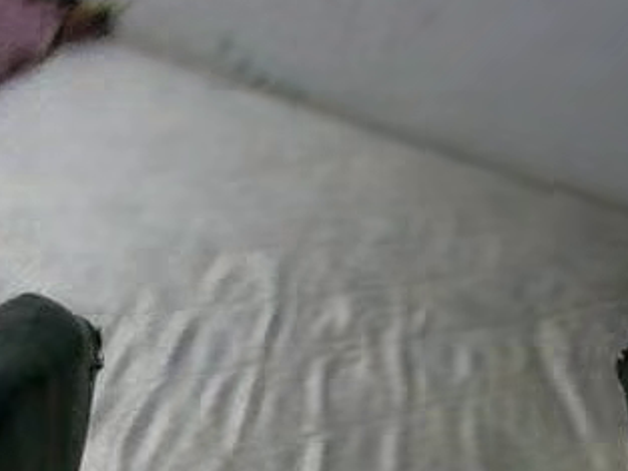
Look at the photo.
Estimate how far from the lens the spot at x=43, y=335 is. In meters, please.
Approximately 0.080 meters.
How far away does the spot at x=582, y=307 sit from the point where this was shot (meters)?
Approximately 1.026 meters.
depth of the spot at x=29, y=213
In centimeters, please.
Approximately 84.0 centimeters.
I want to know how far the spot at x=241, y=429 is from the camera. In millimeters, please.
Approximately 644 millimeters.
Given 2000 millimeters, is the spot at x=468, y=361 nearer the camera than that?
Yep.
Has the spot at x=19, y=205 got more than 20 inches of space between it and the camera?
Yep.
